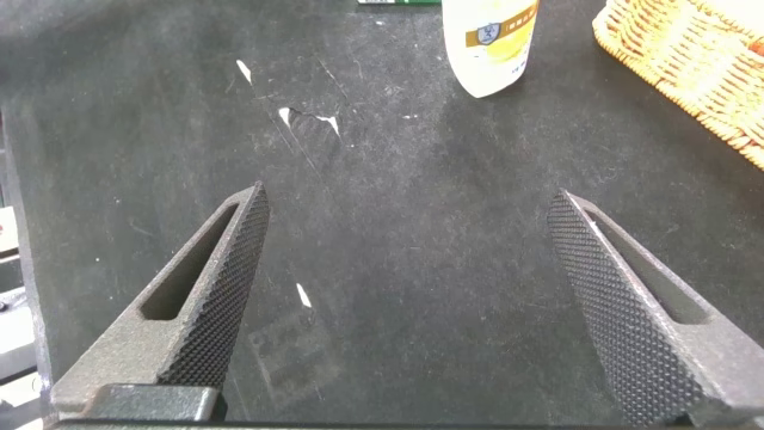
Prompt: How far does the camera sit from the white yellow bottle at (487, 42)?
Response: Depth: 23.3cm.

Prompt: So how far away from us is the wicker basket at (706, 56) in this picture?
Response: I'd say 21.4cm.

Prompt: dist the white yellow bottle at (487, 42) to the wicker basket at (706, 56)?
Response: Looks like 11.9cm.

